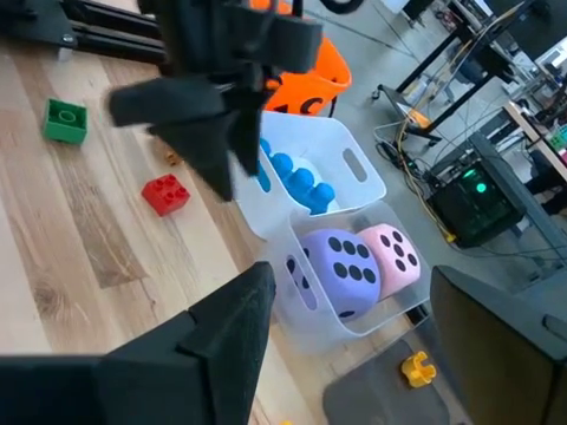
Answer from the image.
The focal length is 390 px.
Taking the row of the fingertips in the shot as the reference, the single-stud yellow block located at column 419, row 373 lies below it.
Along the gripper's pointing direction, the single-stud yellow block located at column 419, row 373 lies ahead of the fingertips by 26.3 centimeters.
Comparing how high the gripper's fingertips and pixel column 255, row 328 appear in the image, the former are higher.
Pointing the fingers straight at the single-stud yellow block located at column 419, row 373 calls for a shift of 11.0 centimeters right and 28.0 centimeters down.
